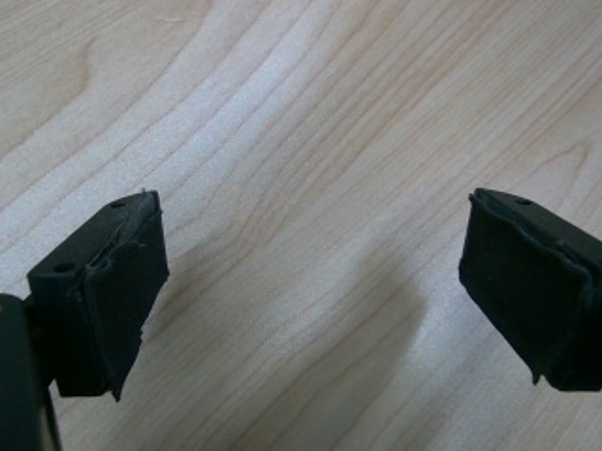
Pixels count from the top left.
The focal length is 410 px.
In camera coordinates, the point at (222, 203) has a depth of 4.8 inches.
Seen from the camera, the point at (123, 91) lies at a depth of 5.0 inches.
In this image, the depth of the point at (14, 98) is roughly 4.8 inches.
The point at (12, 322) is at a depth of 2.4 inches.
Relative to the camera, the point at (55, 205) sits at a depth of 4.5 inches.
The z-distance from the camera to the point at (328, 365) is 4.4 inches.
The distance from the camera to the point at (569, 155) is 5.5 inches.
